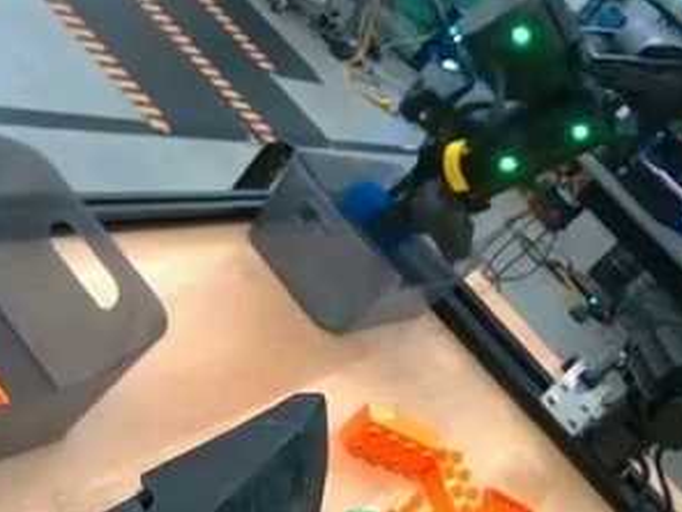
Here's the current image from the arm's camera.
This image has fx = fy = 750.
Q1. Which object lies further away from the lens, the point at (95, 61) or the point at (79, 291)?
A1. point at (95, 61)

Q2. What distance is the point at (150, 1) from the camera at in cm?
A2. 337.8

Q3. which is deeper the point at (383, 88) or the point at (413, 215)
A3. point at (383, 88)

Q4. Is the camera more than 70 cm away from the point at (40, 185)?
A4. No

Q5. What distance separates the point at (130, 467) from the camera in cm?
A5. 41.0

